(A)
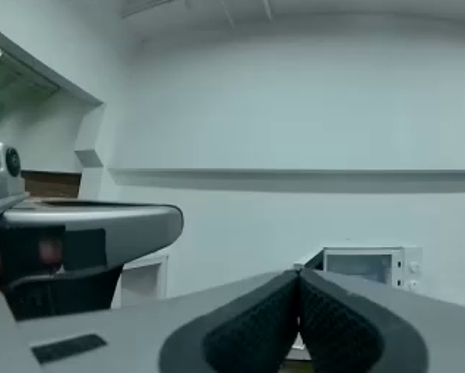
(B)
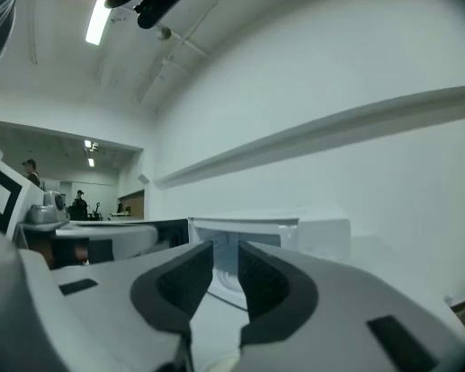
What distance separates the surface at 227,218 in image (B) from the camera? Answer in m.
Approximately 0.31 m
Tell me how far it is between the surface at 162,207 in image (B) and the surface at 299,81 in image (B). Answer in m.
Approximately 2.31 m
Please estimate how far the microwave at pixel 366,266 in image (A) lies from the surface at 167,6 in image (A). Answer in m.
Approximately 2.56 m
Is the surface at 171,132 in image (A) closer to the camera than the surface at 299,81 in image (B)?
No
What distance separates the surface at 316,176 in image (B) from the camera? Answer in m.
Approximately 0.75 m
